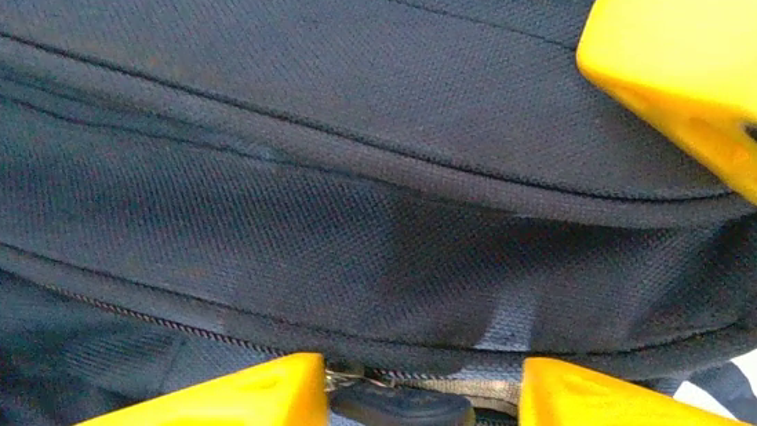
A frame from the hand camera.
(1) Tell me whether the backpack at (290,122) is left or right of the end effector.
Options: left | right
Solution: left
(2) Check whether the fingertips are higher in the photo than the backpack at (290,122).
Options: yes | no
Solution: no
